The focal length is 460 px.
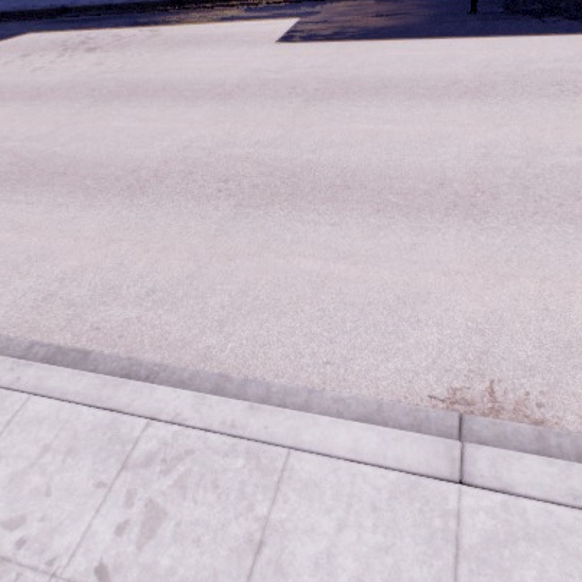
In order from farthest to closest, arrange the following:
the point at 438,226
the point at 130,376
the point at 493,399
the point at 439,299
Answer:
the point at 438,226 → the point at 439,299 → the point at 130,376 → the point at 493,399

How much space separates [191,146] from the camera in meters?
8.39

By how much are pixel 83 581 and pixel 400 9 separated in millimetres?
14951

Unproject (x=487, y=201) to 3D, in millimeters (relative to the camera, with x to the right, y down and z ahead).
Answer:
(2570, -1154, 6069)

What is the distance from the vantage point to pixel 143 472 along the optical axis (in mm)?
3522

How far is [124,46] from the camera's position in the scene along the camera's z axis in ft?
45.7

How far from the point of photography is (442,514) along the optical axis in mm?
3022

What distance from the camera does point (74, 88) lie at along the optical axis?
1162 centimetres

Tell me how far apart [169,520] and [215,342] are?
192 centimetres

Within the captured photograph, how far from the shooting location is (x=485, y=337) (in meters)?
4.42

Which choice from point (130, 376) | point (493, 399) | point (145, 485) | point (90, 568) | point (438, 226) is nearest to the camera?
point (90, 568)

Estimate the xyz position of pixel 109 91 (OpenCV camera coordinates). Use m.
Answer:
(-4.26, -4.63, 11.14)

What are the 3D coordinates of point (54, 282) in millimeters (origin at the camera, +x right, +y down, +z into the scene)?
(-3001, -94, 5920)

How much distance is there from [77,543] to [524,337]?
4.14m

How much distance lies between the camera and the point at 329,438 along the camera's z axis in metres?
3.52

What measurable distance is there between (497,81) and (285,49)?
545cm

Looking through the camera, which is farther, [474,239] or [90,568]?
[474,239]

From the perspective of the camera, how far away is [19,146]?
30.7 ft

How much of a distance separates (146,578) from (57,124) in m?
9.66

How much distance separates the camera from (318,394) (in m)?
4.08

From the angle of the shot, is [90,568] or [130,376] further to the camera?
[130,376]

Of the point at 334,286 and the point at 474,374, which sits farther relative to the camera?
the point at 334,286

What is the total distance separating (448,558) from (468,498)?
1.40ft
